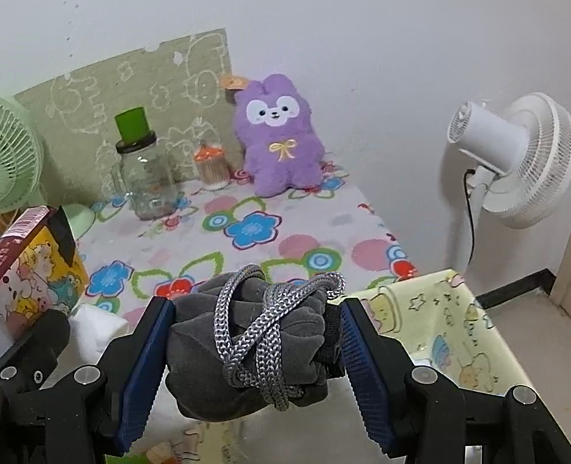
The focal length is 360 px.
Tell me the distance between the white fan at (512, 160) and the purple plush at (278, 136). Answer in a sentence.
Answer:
I get 458 millimetres.
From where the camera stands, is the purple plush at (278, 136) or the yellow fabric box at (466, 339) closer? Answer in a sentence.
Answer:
The yellow fabric box is nearer.
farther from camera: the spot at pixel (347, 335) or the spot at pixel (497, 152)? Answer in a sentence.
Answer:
I think the spot at pixel (497, 152).
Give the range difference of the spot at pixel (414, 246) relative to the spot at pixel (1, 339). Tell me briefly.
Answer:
Roughly 807 millimetres farther from the camera.
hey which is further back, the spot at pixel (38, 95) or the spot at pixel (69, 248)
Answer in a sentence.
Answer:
The spot at pixel (38, 95) is the more distant one.
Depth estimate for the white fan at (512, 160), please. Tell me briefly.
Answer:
About 585 millimetres from the camera.
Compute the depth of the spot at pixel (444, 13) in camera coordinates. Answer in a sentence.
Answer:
It's about 599 millimetres away.
